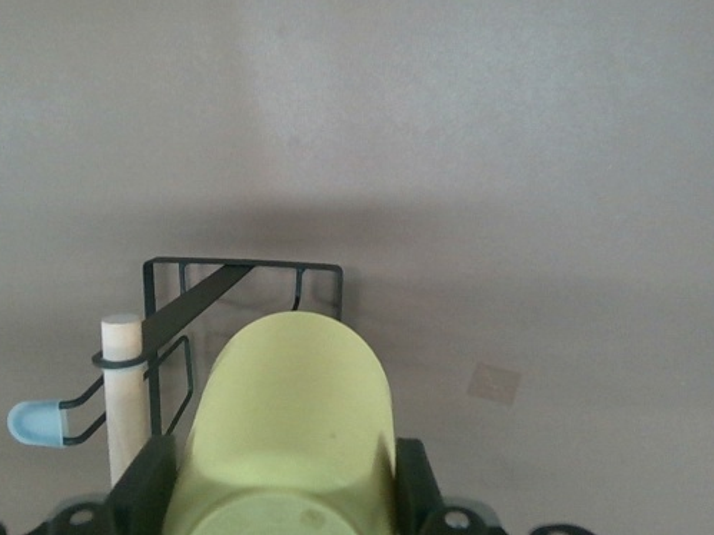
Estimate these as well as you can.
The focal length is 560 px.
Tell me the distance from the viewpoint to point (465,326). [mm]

359 mm.

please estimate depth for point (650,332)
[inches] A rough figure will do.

14 in.

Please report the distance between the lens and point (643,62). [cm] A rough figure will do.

32 cm.

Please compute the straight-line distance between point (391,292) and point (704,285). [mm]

188 mm.

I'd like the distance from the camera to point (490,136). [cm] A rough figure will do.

33 cm.

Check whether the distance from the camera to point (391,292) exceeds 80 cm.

No.

